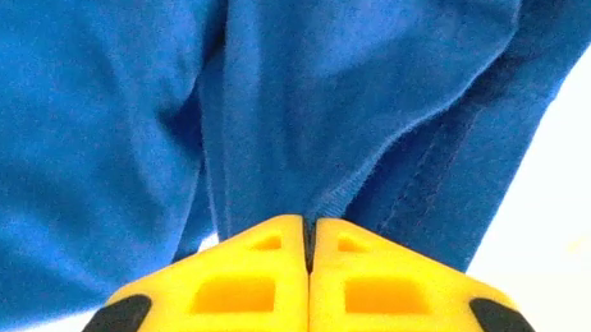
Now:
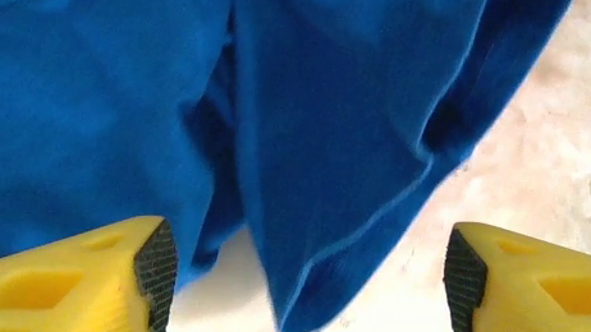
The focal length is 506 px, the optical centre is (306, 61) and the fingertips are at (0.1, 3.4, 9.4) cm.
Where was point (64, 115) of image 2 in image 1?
[60, 99]
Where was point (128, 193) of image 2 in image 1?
[119, 185]
